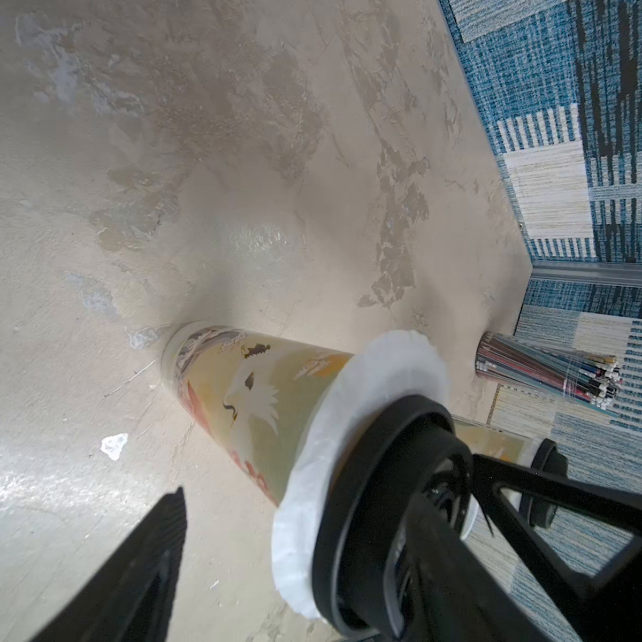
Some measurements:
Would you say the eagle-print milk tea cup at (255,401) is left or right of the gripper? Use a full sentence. To line up with the eagle-print milk tea cup at (255,401), the gripper must shift left.
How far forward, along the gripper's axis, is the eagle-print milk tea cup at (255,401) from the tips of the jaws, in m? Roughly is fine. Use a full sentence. The approach-axis offset between the TCP and the eagle-print milk tea cup at (255,401) is 0.06 m.
